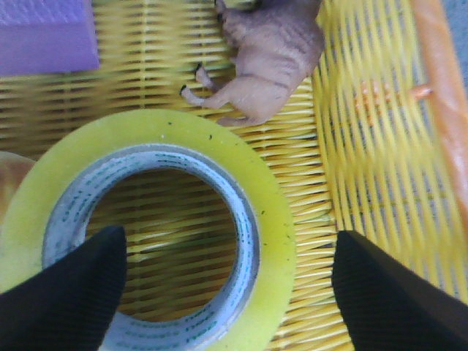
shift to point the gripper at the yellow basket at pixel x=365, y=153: 3 inches right, then 0 inches up
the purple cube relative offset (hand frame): 3 inches left, then 3 inches up, then 2 inches forward
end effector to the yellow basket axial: 3 inches
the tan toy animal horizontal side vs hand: right
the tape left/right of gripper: left
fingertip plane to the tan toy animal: 4 inches
